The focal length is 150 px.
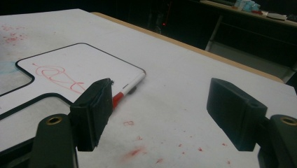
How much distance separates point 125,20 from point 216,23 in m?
0.905

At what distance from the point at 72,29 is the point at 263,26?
5.083 ft

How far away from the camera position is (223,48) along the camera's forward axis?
1573 millimetres

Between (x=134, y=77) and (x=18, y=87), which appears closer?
(x=18, y=87)

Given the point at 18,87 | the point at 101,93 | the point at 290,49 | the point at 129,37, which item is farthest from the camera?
the point at 290,49

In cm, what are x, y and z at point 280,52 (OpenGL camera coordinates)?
(115.9, 27.8, -132.4)

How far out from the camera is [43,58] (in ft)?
1.004

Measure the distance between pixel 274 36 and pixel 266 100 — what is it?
1.369 m

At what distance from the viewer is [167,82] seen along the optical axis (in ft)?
1.024

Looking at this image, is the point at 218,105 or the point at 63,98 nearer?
the point at 218,105

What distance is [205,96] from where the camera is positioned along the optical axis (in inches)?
11.67

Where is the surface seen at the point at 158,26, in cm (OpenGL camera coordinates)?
(13.3, 73.1, -195.0)

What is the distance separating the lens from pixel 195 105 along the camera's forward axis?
270mm

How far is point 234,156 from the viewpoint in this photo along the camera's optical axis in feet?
0.655

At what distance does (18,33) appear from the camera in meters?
0.381

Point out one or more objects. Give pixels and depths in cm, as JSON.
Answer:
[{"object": "marker", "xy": [130, 86], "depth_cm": 27.5}]

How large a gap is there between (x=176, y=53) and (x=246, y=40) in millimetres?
1353

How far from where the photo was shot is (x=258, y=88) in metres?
0.359
